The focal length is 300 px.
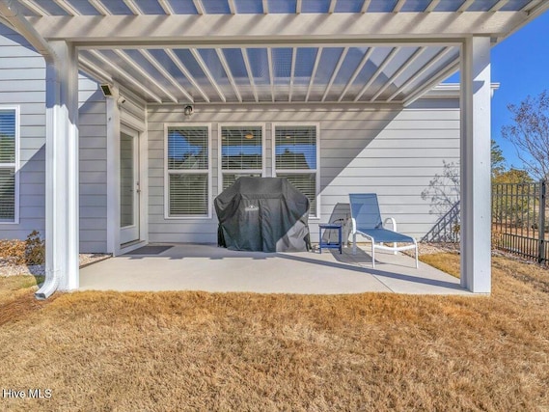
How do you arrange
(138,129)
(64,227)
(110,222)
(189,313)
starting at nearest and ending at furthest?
(189,313) → (64,227) → (110,222) → (138,129)

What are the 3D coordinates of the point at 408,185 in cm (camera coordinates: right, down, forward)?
(279, -42, 634)

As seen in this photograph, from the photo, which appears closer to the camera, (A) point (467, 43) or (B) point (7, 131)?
(A) point (467, 43)

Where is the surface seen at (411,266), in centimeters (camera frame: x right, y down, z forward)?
(196, 87, 436)

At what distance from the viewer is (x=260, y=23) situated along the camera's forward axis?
10.4 feet

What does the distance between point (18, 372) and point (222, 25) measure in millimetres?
3381

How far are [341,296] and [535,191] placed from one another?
4118mm

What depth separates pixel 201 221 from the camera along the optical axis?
6437mm

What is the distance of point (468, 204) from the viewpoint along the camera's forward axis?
3344 millimetres

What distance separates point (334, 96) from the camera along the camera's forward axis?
19.6 feet

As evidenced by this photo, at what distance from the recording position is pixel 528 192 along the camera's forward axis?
4991 millimetres

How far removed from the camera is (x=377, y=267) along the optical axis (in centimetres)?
429

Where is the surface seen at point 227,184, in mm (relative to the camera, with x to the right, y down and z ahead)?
(-1008, -451, 6461)

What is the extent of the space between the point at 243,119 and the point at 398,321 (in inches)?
197

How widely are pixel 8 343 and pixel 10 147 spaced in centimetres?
453

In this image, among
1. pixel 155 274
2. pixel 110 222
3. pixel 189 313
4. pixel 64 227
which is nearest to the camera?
pixel 189 313

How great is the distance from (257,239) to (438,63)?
3910 mm

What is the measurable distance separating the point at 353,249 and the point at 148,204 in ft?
14.1

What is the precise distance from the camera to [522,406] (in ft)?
5.37

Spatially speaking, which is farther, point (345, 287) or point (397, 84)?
point (397, 84)

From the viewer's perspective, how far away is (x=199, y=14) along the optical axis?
3.15 meters

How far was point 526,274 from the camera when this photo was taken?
4059mm

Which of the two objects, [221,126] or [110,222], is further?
[221,126]
